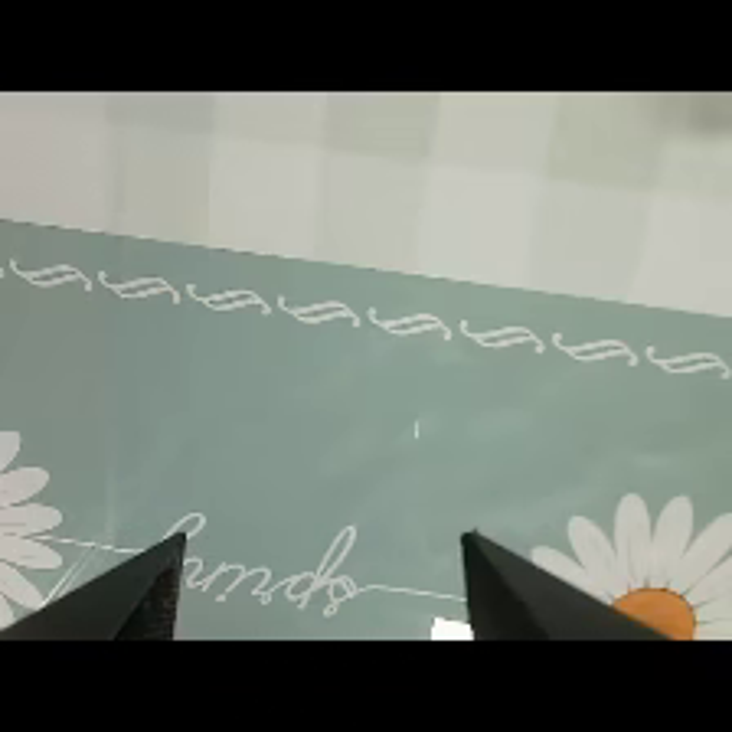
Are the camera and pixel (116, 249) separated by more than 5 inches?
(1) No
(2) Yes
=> 2
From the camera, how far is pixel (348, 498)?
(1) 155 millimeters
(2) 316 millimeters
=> 2
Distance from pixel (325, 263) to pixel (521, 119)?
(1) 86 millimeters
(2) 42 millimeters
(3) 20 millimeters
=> 1
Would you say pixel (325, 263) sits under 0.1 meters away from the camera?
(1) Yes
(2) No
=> 2
